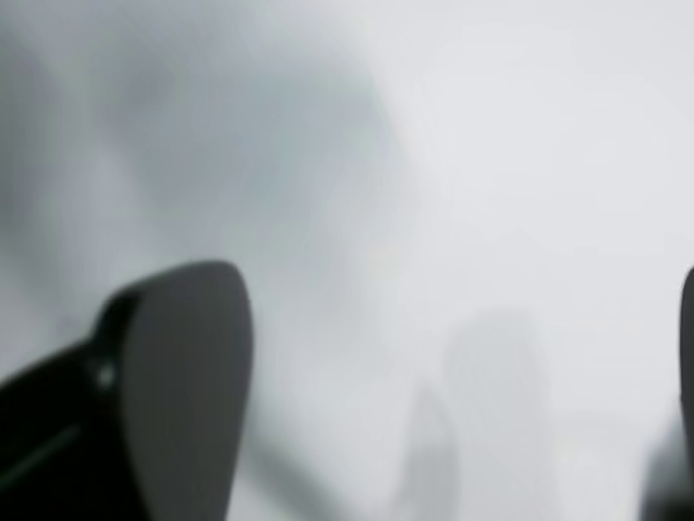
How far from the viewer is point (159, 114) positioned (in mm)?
245

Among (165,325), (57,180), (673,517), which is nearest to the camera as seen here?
(165,325)

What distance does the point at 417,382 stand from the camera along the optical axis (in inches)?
8.21

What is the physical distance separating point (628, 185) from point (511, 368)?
0.057 m

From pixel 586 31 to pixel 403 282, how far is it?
0.273ft

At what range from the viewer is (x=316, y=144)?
0.226 m

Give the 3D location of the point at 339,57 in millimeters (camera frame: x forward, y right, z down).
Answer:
(226, -1, -57)

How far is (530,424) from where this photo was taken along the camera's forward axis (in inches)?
7.73

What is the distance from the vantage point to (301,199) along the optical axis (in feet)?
0.739

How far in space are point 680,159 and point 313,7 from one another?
11.3cm

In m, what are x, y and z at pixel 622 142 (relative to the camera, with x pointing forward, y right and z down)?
(0.195, 0.073, -0.031)

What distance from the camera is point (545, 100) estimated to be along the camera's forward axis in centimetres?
20.3

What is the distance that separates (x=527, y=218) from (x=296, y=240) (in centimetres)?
6.6

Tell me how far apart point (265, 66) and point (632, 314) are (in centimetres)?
12.7

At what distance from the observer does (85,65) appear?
256 mm

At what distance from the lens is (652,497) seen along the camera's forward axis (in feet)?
0.603

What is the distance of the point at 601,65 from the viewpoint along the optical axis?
19.9 centimetres

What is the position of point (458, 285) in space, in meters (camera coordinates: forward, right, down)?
(0.207, 0.031, 0.007)

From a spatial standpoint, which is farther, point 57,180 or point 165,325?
point 57,180

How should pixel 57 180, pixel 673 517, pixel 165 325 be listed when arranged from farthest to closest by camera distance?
pixel 57 180 > pixel 673 517 > pixel 165 325

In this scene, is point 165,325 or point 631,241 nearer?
point 165,325

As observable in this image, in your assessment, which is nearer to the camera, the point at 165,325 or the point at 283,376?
the point at 165,325
